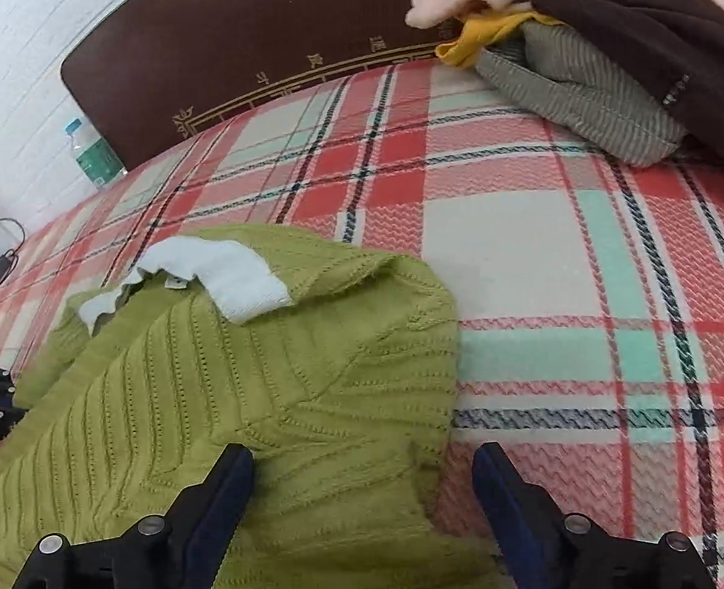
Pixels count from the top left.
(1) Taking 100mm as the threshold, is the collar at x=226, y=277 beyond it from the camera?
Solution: Yes
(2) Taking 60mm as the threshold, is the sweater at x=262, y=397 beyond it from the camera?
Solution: Yes
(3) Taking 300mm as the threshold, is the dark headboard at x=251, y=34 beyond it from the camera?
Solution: Yes
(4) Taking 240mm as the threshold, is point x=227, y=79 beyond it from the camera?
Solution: Yes
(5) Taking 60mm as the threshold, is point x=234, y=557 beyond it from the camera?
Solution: Yes
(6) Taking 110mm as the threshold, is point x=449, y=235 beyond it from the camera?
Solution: Yes
